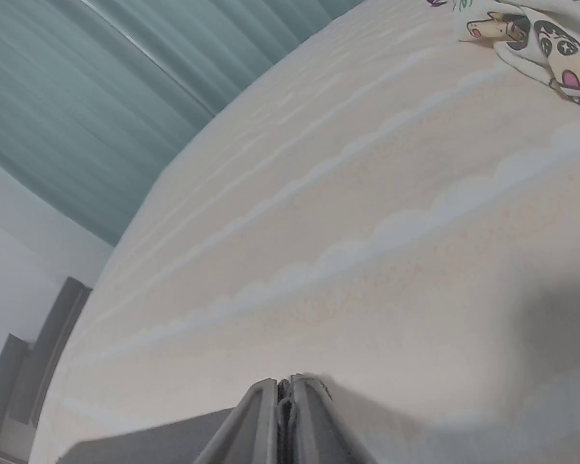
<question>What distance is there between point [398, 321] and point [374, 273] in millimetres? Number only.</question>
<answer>23</answer>
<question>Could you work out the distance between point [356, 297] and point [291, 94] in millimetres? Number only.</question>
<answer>345</answer>
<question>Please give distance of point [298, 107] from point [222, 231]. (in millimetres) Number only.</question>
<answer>181</answer>
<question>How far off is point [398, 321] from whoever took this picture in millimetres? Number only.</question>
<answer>76</answer>
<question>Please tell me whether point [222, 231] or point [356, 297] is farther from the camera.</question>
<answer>point [222, 231]</answer>
